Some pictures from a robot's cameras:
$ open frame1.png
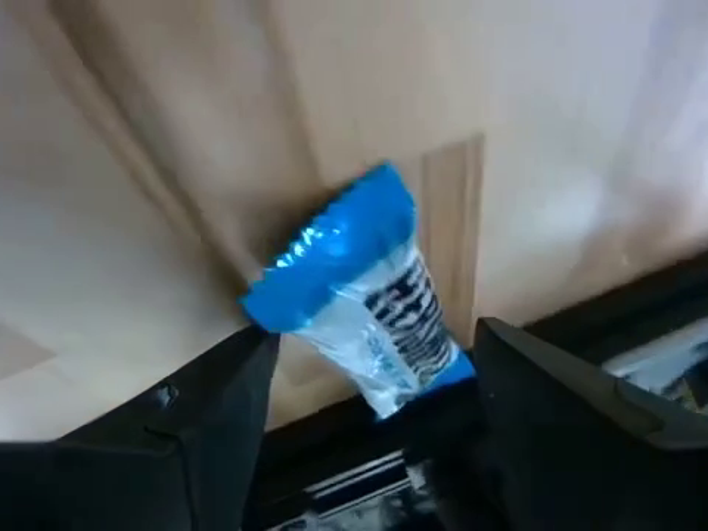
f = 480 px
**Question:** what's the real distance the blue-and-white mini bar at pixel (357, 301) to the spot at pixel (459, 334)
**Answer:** ~6.1 centimeters

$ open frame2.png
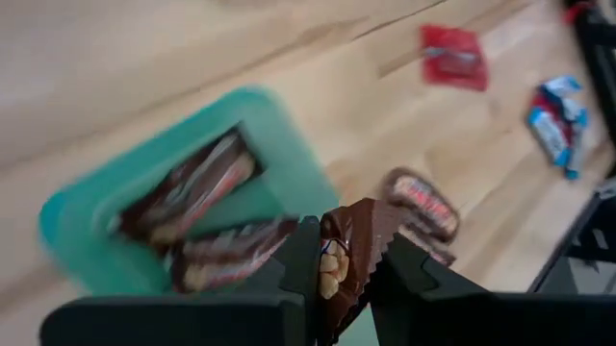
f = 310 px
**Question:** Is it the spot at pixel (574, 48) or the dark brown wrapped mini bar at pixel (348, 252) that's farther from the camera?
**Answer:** The spot at pixel (574, 48)

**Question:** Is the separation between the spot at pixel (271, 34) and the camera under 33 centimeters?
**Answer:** Yep

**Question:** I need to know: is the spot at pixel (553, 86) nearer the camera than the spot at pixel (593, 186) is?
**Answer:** Yep

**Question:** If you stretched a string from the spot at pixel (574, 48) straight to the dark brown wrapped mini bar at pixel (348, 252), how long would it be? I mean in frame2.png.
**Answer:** ~62.4 centimeters

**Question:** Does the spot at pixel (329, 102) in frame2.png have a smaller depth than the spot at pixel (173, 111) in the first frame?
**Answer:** Nope

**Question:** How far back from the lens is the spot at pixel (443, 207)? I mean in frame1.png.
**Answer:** ~9.5 centimeters

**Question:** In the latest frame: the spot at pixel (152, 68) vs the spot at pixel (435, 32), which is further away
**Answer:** The spot at pixel (435, 32)

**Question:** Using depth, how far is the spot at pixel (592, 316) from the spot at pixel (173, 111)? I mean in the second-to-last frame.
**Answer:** ~14.4 centimeters

